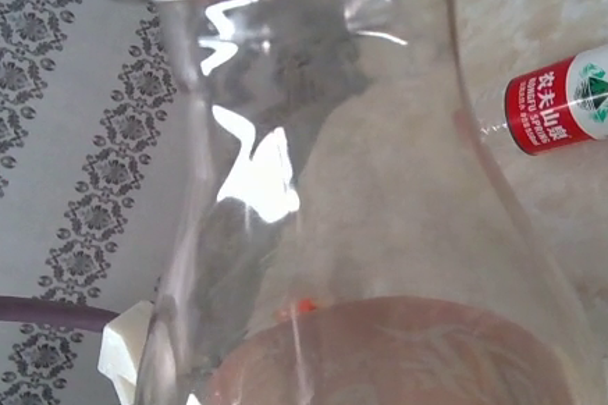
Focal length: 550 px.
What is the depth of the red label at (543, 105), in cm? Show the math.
True size ≈ 5.7 cm
Edges: (534, 71), (555, 148)
Size in the image = √((555 − 534)² + (148 − 71)²) = 80 px
Distance from the camera = focal length × true size / size in the image = 550 × 5.7 / 80 = 39.2 cm
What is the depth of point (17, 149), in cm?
61.0
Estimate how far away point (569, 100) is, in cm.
37.0
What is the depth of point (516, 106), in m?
0.401
